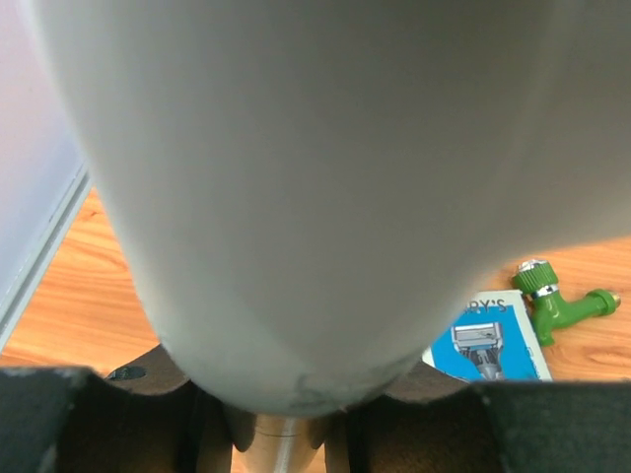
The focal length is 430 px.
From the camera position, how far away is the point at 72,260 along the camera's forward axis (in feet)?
1.41

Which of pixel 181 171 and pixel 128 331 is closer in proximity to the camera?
pixel 181 171

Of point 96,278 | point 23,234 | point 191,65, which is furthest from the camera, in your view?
point 23,234

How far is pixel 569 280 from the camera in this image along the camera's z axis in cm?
47.5

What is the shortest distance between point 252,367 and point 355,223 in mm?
29

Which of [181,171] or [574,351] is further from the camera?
[574,351]

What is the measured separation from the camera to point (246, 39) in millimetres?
43

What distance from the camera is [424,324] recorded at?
0.209 feet

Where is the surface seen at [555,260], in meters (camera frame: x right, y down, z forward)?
(0.264, 0.027, 0.487)

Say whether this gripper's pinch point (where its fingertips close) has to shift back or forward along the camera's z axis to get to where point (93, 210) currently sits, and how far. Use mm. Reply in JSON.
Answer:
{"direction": "forward", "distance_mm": 322}

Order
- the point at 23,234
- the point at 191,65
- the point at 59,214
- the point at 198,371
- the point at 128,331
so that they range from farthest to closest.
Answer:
the point at 59,214 → the point at 23,234 → the point at 128,331 → the point at 198,371 → the point at 191,65

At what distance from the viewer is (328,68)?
44mm

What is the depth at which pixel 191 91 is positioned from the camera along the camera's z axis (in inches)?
1.75

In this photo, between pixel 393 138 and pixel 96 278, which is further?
pixel 96 278

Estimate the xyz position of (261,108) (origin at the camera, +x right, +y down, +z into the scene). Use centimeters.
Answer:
(-0.6, -1.4, 4.5)

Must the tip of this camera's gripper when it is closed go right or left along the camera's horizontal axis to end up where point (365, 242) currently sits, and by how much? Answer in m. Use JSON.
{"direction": "right", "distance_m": 0.018}

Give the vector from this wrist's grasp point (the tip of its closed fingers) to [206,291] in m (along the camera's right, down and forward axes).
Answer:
(-0.003, -0.011, -0.091)

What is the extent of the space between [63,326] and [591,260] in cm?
56.1

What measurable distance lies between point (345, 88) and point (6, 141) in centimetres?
49.7

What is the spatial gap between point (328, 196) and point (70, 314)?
43.1 cm

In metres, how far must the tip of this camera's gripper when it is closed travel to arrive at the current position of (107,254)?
0.36

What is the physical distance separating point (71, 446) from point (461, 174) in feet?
0.15

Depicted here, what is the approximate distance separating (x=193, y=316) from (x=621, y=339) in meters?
0.51

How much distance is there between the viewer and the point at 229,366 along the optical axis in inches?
2.59

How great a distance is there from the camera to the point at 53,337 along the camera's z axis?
15.11 inches

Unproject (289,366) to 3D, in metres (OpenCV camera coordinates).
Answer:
(-0.004, 0.020, 0.064)

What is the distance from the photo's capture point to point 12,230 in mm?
439
